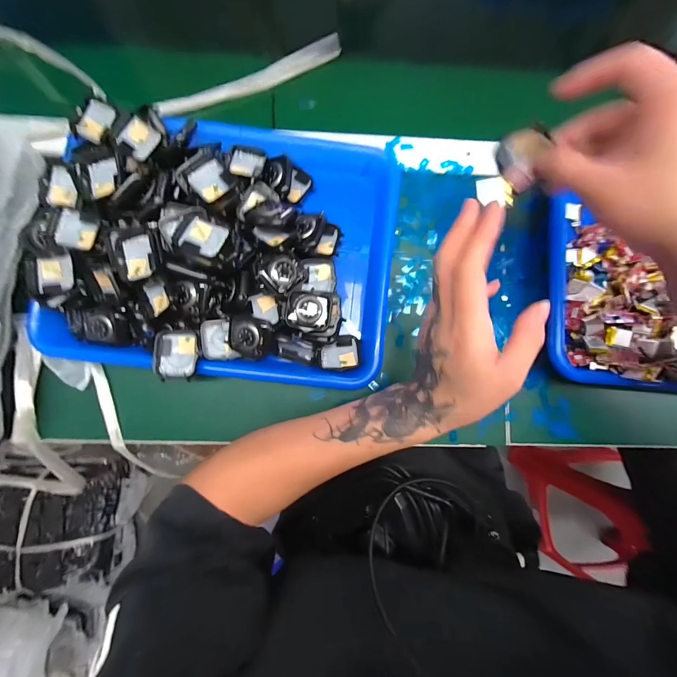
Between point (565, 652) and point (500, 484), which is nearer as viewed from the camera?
point (565, 652)

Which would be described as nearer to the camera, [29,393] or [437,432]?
[437,432]

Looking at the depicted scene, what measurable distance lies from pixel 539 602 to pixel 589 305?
0.268 m

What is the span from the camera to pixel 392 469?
1.147ft

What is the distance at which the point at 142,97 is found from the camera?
691mm

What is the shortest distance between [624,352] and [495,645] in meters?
0.282

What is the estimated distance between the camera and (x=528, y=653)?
0.753 feet

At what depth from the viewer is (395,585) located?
280 mm

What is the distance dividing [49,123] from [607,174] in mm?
503

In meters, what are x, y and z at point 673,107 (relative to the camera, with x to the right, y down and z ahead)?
(0.196, -0.135, 0.170)

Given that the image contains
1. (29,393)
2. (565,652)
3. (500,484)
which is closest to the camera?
(565,652)

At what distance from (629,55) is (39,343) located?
506mm

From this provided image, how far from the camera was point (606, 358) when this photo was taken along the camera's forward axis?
282 millimetres

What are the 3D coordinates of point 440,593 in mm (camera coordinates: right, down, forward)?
(96, 238, 272)

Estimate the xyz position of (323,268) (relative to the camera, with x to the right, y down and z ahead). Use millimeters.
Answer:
(-16, -73, 301)

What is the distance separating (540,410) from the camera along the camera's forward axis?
310 millimetres

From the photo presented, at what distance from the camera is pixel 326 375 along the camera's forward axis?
0.960ft

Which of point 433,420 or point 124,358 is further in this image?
point 124,358

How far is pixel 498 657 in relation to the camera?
0.772 feet

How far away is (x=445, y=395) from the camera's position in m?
0.209

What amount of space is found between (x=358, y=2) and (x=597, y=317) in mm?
952

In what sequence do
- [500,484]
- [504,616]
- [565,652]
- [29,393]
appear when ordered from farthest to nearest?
[500,484] > [29,393] > [504,616] > [565,652]

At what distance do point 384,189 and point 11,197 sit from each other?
35.9 cm
